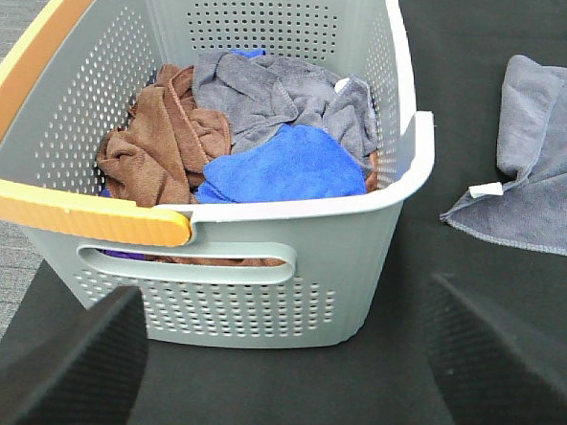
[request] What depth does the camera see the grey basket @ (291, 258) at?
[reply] 0.255 m
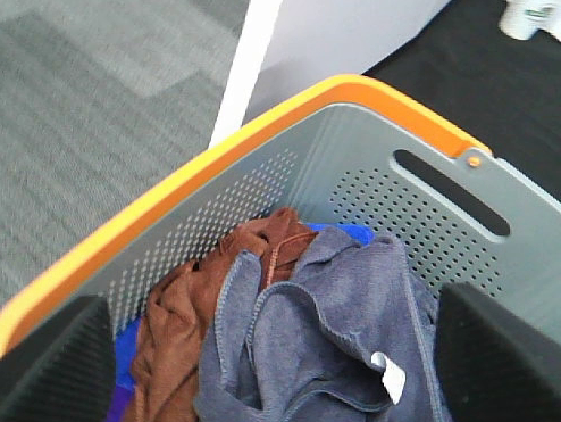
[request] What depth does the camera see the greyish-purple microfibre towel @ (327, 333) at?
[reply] 0.384 m
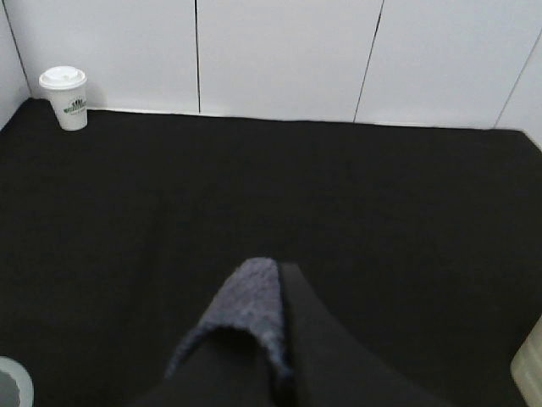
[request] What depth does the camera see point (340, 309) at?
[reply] 0.634 m
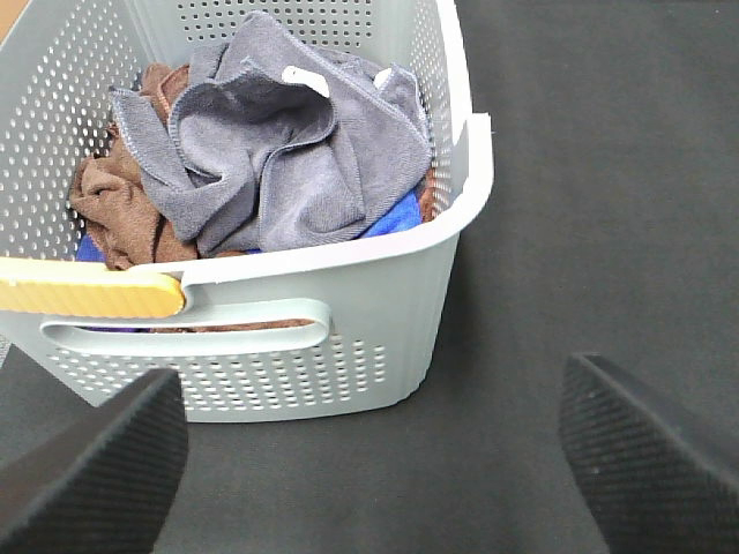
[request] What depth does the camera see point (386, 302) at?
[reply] 0.246 m
